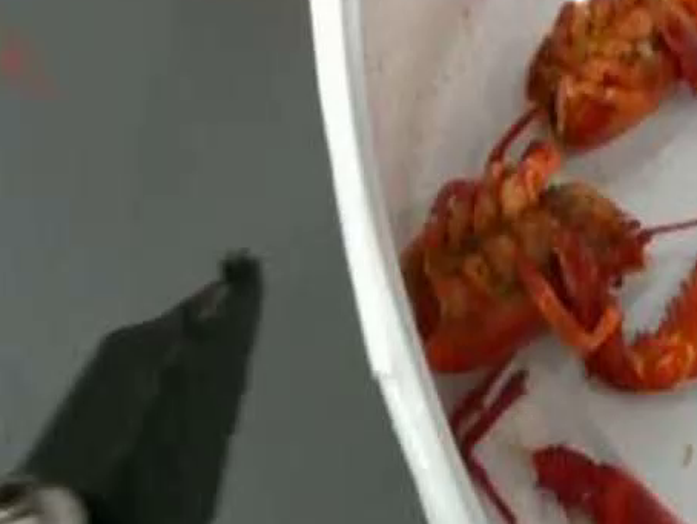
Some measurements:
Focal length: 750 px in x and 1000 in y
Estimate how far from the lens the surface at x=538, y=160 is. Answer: Somewhere near 171 millimetres.
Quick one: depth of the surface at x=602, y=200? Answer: The camera is 176 millimetres from the surface at x=602, y=200.
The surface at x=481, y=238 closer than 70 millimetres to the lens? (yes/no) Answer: No
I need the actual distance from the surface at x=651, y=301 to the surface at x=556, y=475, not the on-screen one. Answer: Just about 45 millimetres.
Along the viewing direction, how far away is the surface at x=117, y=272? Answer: The surface at x=117, y=272 sits about 187 millimetres away.
